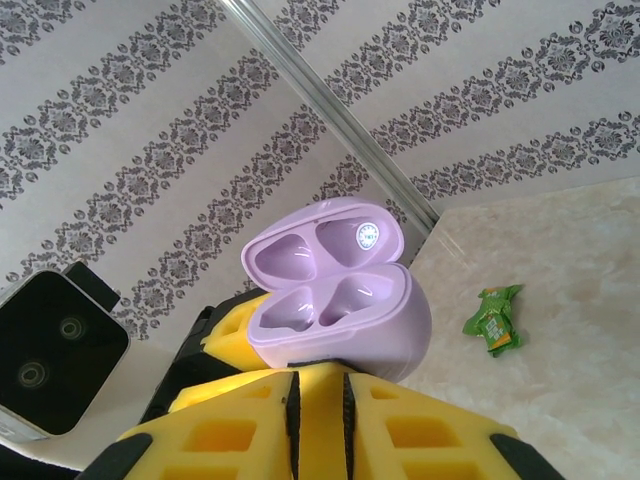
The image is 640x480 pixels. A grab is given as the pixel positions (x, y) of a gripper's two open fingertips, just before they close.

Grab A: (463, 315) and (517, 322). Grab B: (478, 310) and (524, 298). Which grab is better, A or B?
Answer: B

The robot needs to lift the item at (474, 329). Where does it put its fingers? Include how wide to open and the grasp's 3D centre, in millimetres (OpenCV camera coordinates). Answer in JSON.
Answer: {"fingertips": [[459, 332], [518, 304]], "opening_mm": 90, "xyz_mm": [235, 105, 548]}

